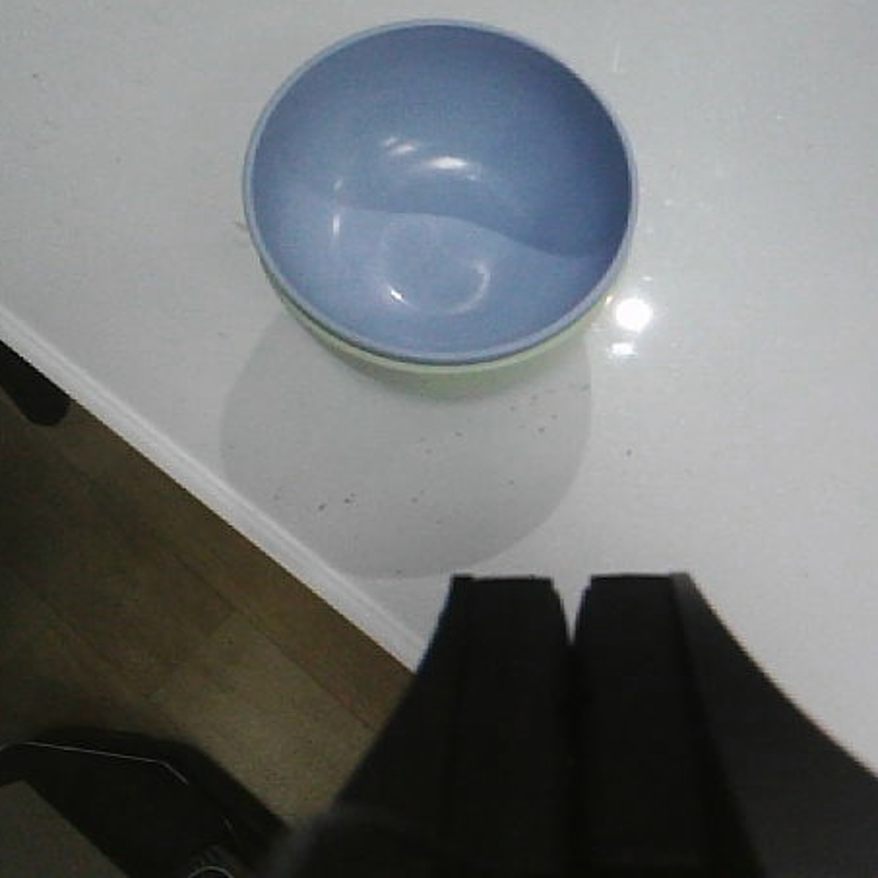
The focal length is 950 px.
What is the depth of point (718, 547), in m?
0.352
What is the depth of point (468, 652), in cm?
9.7
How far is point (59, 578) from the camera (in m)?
1.068
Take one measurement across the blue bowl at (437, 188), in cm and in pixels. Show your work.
Real size ≈ 13.4 cm
Opposite edges: (245, 193), (632, 193)
Size in pixels = 632 - 245 = 387 px
